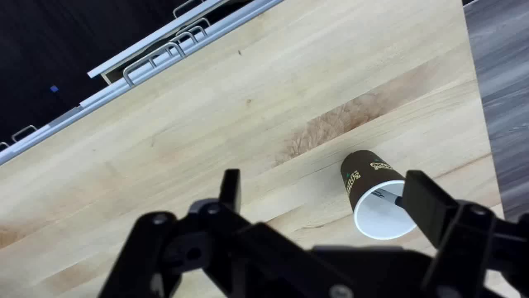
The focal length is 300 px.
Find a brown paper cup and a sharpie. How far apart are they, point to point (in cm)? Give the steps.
Brown paper cup: at (364, 176), depth ≈ 38.2 cm
Sharpie: at (388, 196), depth ≈ 39.2 cm
Offset across the image ≈ 4.4 cm
Depth offset = 39.2 - 38.2 = 1.0 cm
Total distance = sqrt(offset across the image^2 + depth offset^2) = sqrt(4.4^2 + 1.0^2) = 4.5 cm
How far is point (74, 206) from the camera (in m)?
0.464
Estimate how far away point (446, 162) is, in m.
0.469
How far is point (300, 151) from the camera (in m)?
0.445
